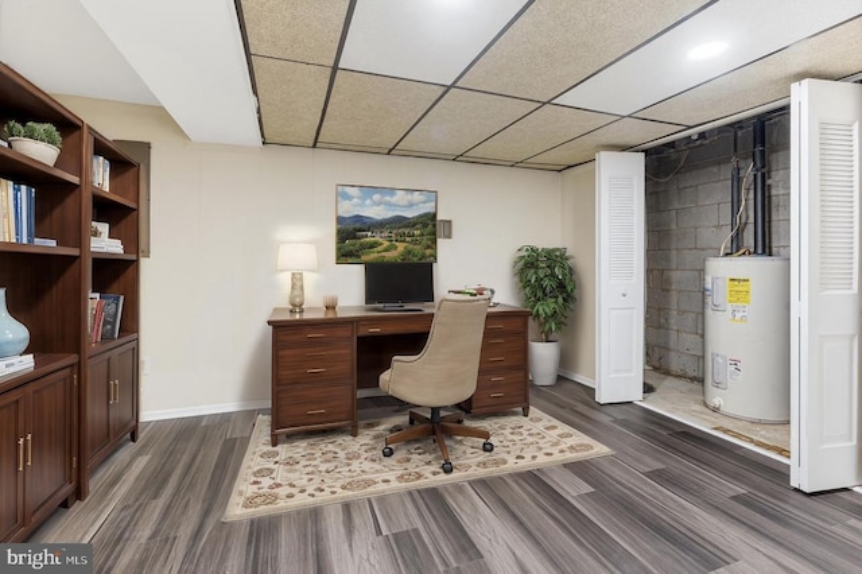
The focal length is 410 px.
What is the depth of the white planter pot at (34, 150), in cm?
181.8
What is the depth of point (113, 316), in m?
2.688
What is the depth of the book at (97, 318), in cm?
253.6
